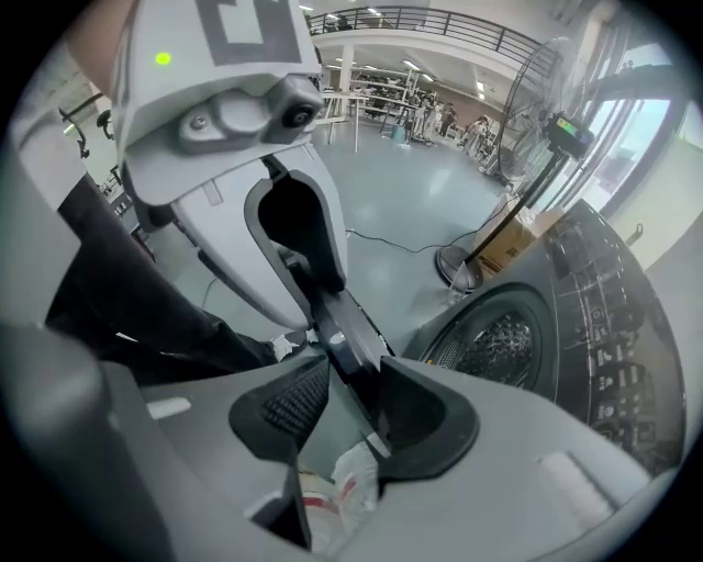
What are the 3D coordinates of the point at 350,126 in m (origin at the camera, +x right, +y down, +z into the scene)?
(-0.072, -3.129, 2.762)

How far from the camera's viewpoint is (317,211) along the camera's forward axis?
0.121 meters

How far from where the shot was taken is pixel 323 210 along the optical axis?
0.394 feet

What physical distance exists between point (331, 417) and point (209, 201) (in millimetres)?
844

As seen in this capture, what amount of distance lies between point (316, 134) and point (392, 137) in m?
1.463

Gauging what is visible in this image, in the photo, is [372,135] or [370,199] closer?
[370,199]

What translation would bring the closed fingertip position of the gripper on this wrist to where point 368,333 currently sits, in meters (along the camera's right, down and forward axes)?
(0.017, -0.012, 0.009)

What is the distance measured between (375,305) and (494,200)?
261.5 cm

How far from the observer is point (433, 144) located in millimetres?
2972

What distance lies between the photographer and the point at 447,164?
2.365 meters

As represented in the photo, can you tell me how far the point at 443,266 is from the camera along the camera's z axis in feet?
3.449

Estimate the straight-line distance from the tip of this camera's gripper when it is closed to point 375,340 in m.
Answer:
0.024

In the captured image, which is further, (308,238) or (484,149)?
(484,149)

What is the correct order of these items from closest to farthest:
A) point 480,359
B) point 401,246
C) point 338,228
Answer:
point 338,228
point 480,359
point 401,246

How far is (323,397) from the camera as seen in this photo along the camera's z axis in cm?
7.6

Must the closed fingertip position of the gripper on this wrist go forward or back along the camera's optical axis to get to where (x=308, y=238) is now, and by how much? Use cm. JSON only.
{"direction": "forward", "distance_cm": 2.6}

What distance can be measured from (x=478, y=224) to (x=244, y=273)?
2053 millimetres

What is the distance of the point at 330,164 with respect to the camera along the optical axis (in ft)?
5.742

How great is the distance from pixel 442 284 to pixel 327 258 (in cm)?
108.9

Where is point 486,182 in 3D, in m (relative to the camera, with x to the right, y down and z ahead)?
(2.367, -1.687, 2.276)

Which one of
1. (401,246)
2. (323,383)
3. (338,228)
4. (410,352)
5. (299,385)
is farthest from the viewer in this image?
(401,246)

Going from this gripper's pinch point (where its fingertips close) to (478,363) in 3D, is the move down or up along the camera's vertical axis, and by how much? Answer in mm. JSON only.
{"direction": "down", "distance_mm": 207}

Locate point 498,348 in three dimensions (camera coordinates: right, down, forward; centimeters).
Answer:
(41.7, 21.0, 36.9)

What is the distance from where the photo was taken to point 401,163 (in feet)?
6.628

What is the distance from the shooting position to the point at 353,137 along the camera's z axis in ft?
7.747

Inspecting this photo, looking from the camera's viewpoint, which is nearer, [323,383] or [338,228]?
[323,383]

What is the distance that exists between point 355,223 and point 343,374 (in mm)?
1255
